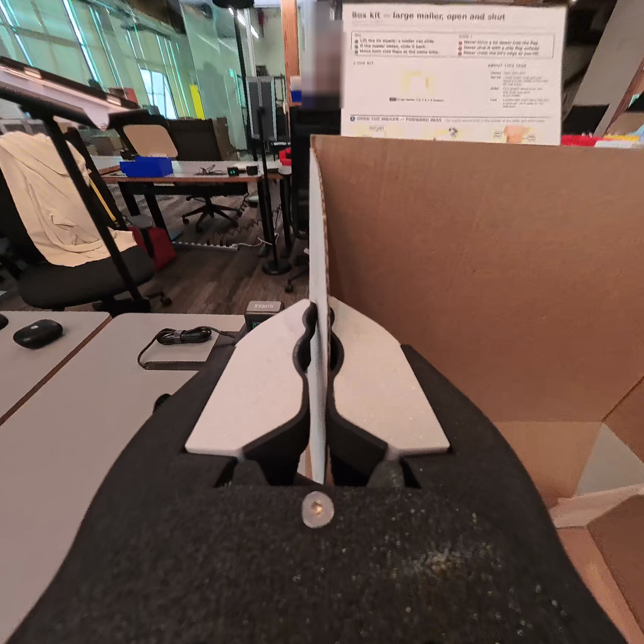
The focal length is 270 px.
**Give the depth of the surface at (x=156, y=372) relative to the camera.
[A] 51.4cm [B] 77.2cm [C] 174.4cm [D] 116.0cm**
A

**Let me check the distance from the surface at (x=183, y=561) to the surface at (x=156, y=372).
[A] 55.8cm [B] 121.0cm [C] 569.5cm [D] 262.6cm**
A

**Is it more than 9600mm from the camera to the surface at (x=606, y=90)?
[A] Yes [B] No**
B

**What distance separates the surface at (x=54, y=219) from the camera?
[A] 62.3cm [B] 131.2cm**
B

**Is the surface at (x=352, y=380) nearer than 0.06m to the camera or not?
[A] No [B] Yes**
A

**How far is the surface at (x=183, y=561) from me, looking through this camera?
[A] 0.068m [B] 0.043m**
B

